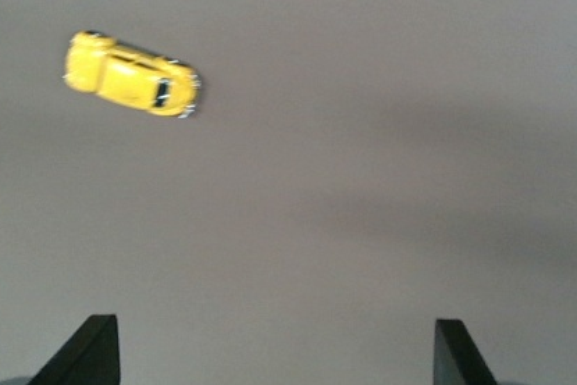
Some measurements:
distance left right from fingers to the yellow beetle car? 13.1 cm left
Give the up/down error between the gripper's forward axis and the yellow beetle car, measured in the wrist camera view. 7.6 cm up
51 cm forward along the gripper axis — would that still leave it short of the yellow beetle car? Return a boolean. false
